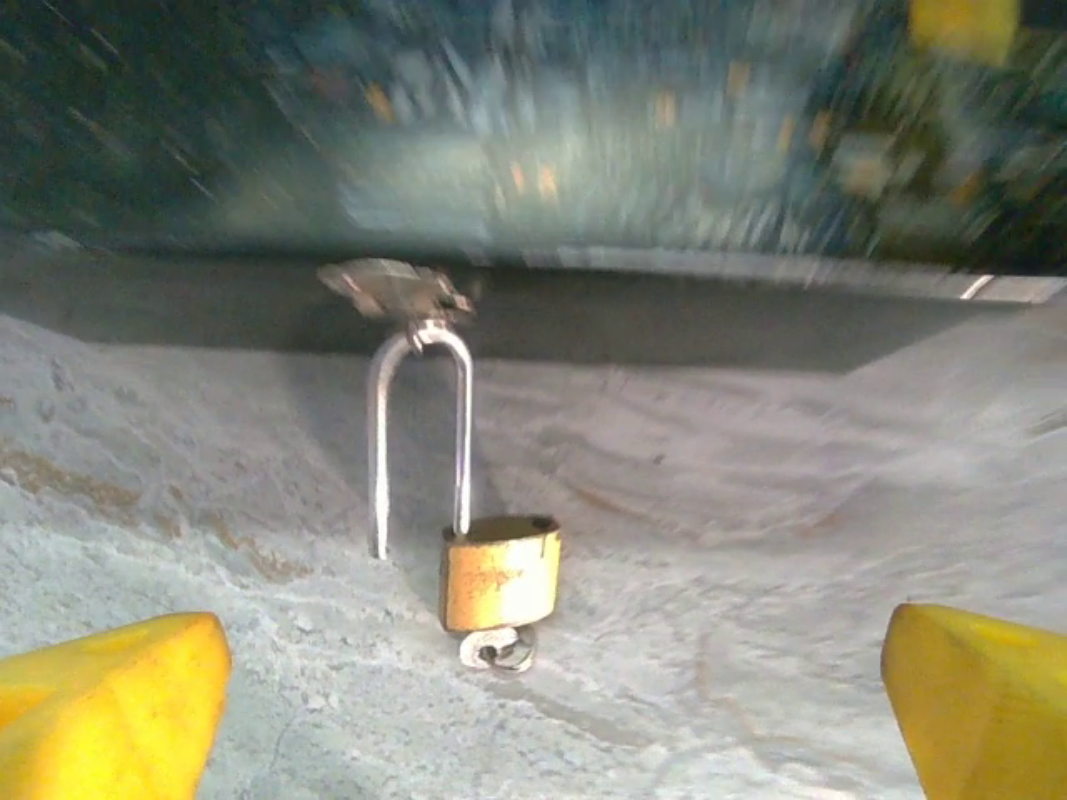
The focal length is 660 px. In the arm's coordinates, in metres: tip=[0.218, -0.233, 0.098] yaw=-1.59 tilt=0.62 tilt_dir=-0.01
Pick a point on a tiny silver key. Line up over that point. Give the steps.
Tiny silver key: at (495, 650)
Going straight down, the gripper lands at: (552, 591)
Error right in the picture ≈ -0.016 m
Error up in the picture ≈ -0.017 m
Picture right, in the arm's axes = (cos(yaw), sin(yaw)) = (cos(-1.59), sin(-1.59)) = (-0.019, -1.000)
Picture up, in the arm's axes = (-sin(yaw), cos(yaw)) = (1.000, -0.019)
Move = error right · picture right + error up · picture up = -0.016 · (-0.019, -1.000) + (-0.017) · (1.000, -0.019) = (-0.017, 0.016) m
Target = tip + move = (0.218, -0.233) + (-0.017, 0.016) = (0.201, -0.217) m
Distance to move = √((-0.017)² + 0.016²) = 0.023 m
Lined up before moving (within 0.02 m)? 0.023 ≥ 0.02, so no
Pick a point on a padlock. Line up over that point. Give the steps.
Padlock: at (495, 572)
Going straight down, the gripper lands at: (552, 591)
Error right in the picture ≈ -0.014 m
Error up in the picture ≈ 0.006 m
Picture right, in the arm's axes = (cos(yaw), sin(yaw)) = (cos(-1.59), sin(-1.59)) = (-0.019, -1.000)
Picture up, in the arm's axes = (-sin(yaw), cos(yaw)) = (1.000, -0.019)
Move = error right · picture right + error up · picture up = -0.014 · (-0.019, -1.000) + 0.006 · (1.000, -0.019) = (0.006, 0.014) m
Target = tip + move = (0.218, -0.233) + (0.006, 0.014) = (0.224, -0.219) m
Distance to move = √(0.006² + 0.014²) = 0.015 m
Lined up before moving (within 0.02 m)? 0.015 < 0.02, so yes
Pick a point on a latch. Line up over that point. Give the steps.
Latch: at (399, 287)
Going straight down, the gripper lands at: (552, 591)
Error right in the picture ≈ -0.026 m
Error up in the picture ≈ 0.058 m
Picture right, in the arm's axes = (cos(yaw), sin(yaw)) = (cos(-1.59), sin(-1.59)) = (-0.019, -1.000)
Picture up, in the arm's axes = (-sin(yaw), cos(yaw)) = (1.000, -0.019)
Move = error right · picture right + error up · picture up = -0.026 · (-0.019, -1.000) + 0.058 · (1.000, -0.019) = (0.058, 0.025) m
Target = tip + move = (0.218, -0.233) + (0.058, 0.025) = (0.276, -0.208) m
Distance to move = √(0.058² + 0.025²) = 0.063 m
Lined up before moving (within 0.02 m)? 0.063 ≥ 0.02, so no
